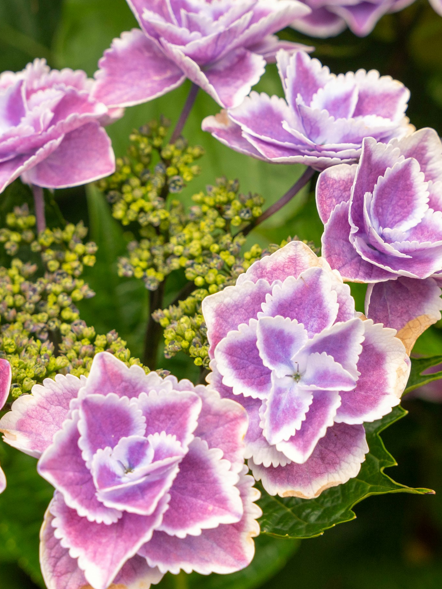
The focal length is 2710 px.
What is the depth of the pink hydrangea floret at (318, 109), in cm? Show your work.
Endpoints: (202, 127), (409, 95)
Real span: about 4.7 cm
Span in the image = sqrt((409 - 202)^2 + (127 - 95)^2) = 209 px
Depth = focal length * real span / span in the image = 2710 * 4.7 / 209 = 60.9 cm
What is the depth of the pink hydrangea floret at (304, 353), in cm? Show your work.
Endpoints: (253, 264), (358, 472)
Real span: about 5.0 cm
Span in the image = sqrt((358 - 253)^2 + (472 - 264)^2) = 233 px
Depth = focal length * real span / span in the image = 2710 * 5.0 / 233 = 58.2 cm
